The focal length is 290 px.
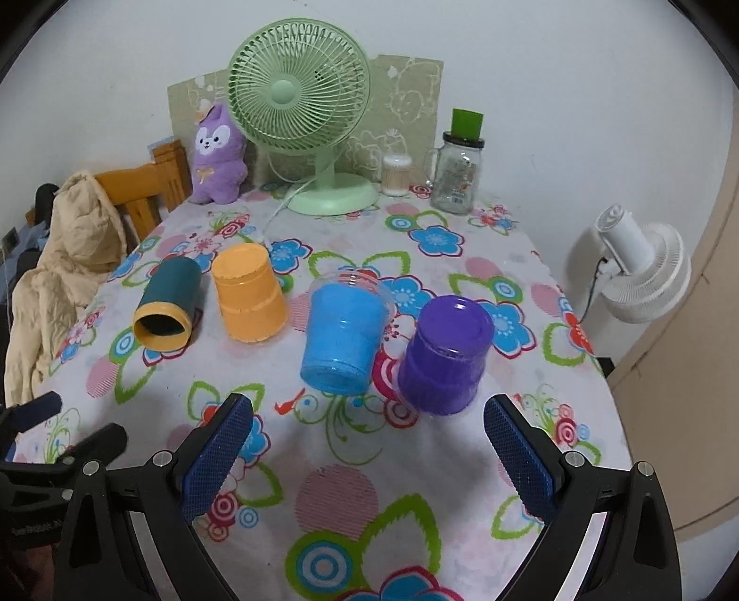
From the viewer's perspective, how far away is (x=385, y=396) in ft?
0.76

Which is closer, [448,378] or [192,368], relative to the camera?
[448,378]

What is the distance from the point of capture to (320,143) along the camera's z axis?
373 millimetres

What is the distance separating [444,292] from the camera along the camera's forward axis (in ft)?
1.07

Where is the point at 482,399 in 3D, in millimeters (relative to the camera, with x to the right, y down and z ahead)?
(98, 85, 227)

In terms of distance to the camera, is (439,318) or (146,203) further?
(146,203)

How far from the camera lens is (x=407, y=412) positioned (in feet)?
0.72

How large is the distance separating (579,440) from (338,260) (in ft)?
1.12

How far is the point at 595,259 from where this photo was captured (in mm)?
670

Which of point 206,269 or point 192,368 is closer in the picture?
point 192,368

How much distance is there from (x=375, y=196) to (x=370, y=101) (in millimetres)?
203

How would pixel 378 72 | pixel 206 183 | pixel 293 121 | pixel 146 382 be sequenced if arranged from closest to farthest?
pixel 146 382 → pixel 293 121 → pixel 378 72 → pixel 206 183

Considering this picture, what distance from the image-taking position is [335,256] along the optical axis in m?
0.37

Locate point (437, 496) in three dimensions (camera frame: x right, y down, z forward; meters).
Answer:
(0.049, 0.138, 0.167)

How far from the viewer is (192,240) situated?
41.2 cm

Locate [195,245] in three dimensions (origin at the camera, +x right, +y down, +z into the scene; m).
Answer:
(-0.279, -0.092, 0.401)

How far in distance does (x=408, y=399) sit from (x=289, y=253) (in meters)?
0.26

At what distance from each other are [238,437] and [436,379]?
0.440 ft

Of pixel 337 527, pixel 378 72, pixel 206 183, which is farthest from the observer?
pixel 206 183

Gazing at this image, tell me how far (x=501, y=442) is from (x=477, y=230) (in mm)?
414

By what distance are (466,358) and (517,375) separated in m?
0.12

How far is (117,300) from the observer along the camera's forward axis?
11.95 inches

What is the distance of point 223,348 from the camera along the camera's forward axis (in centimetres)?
25.8
